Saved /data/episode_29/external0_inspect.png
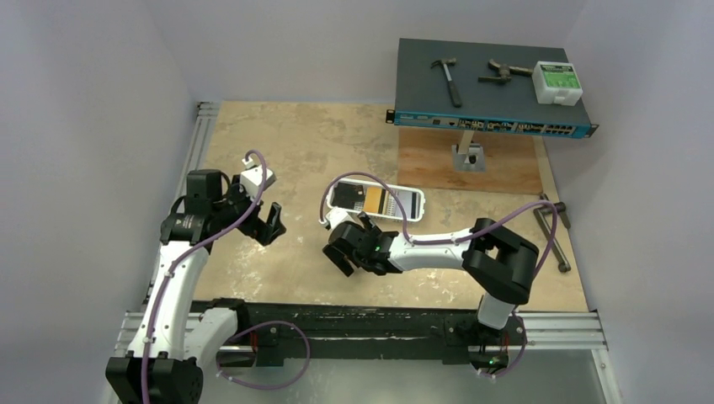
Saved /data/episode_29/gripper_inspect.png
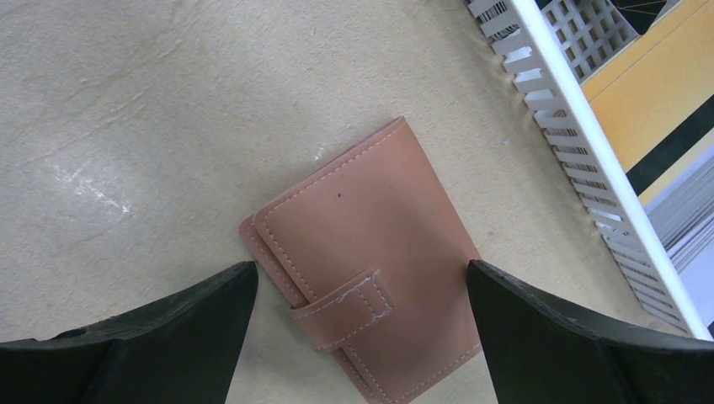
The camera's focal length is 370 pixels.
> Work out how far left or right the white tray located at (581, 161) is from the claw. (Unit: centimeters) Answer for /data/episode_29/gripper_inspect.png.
The sideways correction needed to align the end effector with the white tray located at (581, 161) is 9.4 cm to the right.
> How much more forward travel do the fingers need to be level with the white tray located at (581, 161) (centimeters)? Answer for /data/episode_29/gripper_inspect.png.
Counting only the direction the gripper points, the white tray located at (581, 161) is ahead of the jaw tips by 3.6 cm.
